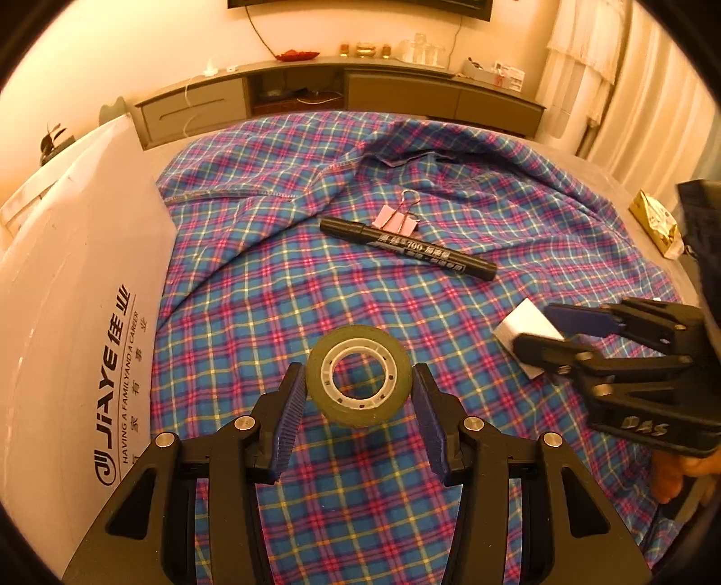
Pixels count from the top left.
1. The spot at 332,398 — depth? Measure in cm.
11.1 centimeters.
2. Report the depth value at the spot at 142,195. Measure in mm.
139 millimeters.
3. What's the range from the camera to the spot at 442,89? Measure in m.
1.044 meters.
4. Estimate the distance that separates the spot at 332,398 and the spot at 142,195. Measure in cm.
17.8 centimeters.
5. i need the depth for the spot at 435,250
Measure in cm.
18.3 centimeters.
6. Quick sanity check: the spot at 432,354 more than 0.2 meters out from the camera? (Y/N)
N.
